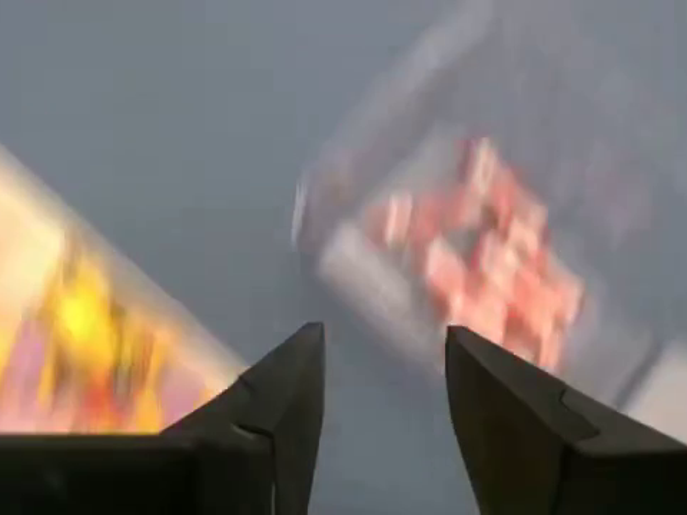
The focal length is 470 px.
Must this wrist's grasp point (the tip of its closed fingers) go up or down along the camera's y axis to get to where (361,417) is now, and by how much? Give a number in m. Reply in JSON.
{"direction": "down", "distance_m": 0.073}

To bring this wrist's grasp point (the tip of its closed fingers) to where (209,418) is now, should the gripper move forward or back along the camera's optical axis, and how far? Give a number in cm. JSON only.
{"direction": "back", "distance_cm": 4.7}

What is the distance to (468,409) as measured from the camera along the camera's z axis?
0.09 meters

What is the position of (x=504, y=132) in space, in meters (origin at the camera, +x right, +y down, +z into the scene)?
(0.107, -0.083, 0.308)

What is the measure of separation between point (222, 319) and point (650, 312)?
0.911ft

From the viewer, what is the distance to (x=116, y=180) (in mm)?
260

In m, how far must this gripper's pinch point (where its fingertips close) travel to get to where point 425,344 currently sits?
0.17

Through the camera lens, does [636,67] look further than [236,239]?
Yes

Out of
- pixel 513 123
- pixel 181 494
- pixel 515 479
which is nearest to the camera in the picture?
pixel 181 494

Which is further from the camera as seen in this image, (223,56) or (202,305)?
(223,56)

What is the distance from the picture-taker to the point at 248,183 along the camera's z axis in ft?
0.90

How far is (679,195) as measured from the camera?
328 mm

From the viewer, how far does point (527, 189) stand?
0.994 ft

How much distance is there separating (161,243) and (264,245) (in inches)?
2.24

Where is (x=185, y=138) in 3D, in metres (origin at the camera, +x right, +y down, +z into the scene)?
(-0.092, -0.069, 0.270)

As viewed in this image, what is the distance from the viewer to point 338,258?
0.27 m

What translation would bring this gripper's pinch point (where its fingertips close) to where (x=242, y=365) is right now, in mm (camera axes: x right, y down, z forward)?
(-67, 41, 148)

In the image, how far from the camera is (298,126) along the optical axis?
0.28 metres

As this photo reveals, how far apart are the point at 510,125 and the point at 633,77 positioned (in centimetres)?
11.0

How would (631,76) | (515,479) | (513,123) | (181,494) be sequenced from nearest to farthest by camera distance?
(181,494)
(515,479)
(513,123)
(631,76)

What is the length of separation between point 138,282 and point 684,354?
34.8 centimetres

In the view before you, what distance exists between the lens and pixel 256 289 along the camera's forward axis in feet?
0.87

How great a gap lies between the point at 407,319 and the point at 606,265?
0.15m

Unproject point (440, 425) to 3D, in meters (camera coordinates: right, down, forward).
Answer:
(0.057, 0.100, 0.276)

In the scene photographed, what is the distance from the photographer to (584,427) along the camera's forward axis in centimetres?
6.2

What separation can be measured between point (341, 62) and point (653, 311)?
26.4 cm

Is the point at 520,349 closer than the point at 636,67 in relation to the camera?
Yes
